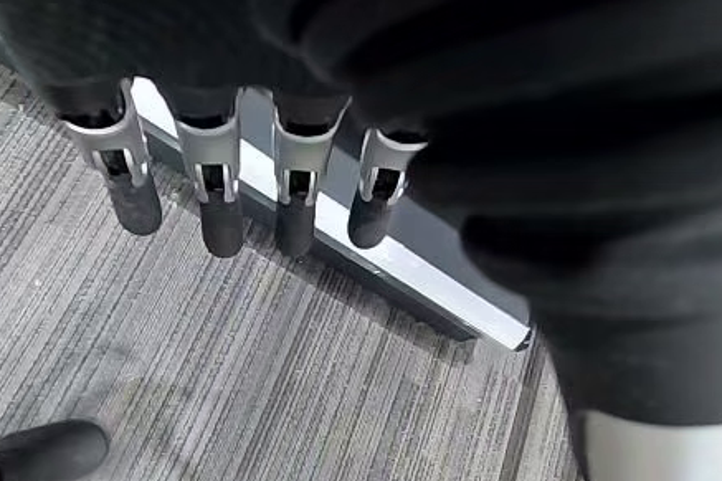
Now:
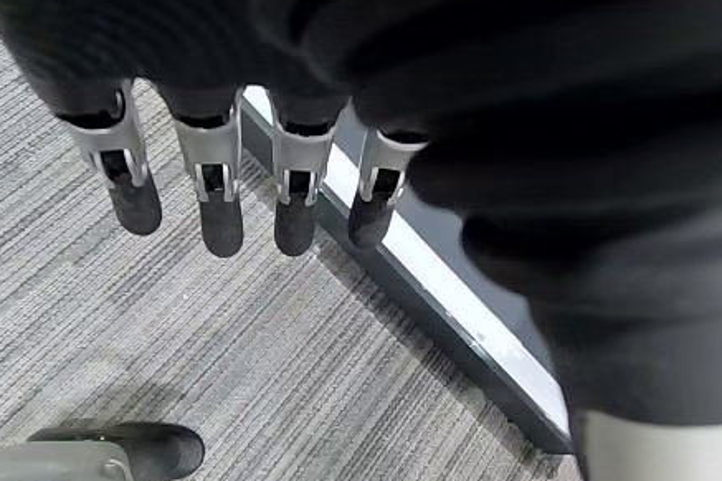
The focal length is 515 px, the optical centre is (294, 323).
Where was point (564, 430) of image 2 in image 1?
[461, 316]
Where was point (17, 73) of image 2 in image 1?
out of view
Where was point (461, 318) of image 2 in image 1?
[334, 231]
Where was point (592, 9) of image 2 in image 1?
on the gripper
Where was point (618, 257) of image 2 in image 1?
on the gripper
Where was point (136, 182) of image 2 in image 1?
on the gripper
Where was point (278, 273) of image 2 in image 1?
hidden
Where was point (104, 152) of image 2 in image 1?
on the gripper
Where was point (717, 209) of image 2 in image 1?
on the gripper
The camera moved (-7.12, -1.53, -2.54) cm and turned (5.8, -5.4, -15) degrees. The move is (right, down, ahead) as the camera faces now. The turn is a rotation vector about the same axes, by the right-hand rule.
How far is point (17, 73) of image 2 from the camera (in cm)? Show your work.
Same point in image 1: out of view, so can't triangulate
Depth ≈ 56.8 cm
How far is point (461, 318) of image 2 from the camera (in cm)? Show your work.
Same point in image 1: (334, 231)
Lens distortion: small
With the camera's turn undone = (334, 231) rotated by (-5.8, 5.4, 15) degrees = (398, 302)
Parallax in x = 398 - 461 = -63 px
Pixels from centre = 398 - 294 = 104 px
Depth = (focal length × move right - pixels from centre × move ahead) / parallax = (515 × (-7.12) - 104 × (-2.54)) / (-63) = (-3666.8 - (-264.16)) / (-63) = -3402.64 / (-63) = 54.0 cm
